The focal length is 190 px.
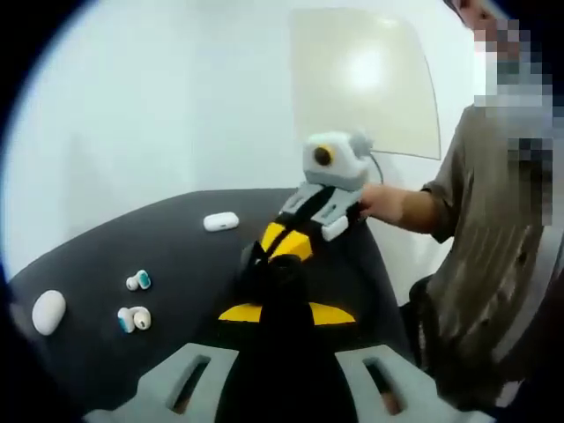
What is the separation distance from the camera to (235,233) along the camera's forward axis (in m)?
0.28

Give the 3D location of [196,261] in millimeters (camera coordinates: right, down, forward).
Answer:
(-105, 51, 195)

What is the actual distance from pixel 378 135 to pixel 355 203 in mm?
540

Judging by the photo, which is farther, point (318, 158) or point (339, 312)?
point (318, 158)

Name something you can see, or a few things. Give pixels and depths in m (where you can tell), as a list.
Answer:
- oval case (47, 312)
- dark table (185, 256): 0.205 m
- earphones (142, 319): 0.089 m

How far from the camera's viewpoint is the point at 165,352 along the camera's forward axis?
0.07 metres

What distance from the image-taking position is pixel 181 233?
0.28 metres

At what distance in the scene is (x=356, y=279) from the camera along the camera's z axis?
0.15m

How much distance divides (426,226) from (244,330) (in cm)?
33.4

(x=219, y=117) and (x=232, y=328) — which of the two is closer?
(x=232, y=328)

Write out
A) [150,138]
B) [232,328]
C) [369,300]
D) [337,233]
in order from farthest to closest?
1. [150,138]
2. [337,233]
3. [369,300]
4. [232,328]

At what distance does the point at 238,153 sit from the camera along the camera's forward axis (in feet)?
2.37

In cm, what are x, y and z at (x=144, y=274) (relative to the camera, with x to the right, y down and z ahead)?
(-14.2, 5.7, 13.9)

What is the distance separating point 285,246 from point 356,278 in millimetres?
75

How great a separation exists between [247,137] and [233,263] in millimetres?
631

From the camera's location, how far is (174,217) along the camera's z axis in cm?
37.4

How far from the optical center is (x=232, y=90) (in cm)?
63.6

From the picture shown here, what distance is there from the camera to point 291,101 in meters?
0.61
